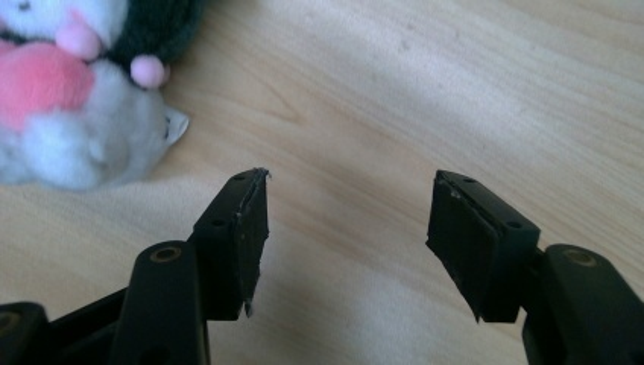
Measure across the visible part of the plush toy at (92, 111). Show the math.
True size: about 3.6 cm
Opposite edges: (89, 189), (94, 63)
Size in pixels = sqrt((94 - 89)^2 + (189 - 63)^2) = 126 px
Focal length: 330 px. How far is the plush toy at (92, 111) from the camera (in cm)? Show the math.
Depth = focal length * true size / size in pixels = 330 * 3.6 / 126 = 9.4 cm
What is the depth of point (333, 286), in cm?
14.3
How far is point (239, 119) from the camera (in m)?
0.14
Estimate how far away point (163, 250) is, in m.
0.07
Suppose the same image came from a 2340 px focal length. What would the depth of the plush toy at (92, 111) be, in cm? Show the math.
Depth = focal length * true size / size in pixels = 2340 * 3.6 / 126 = 66.9 cm
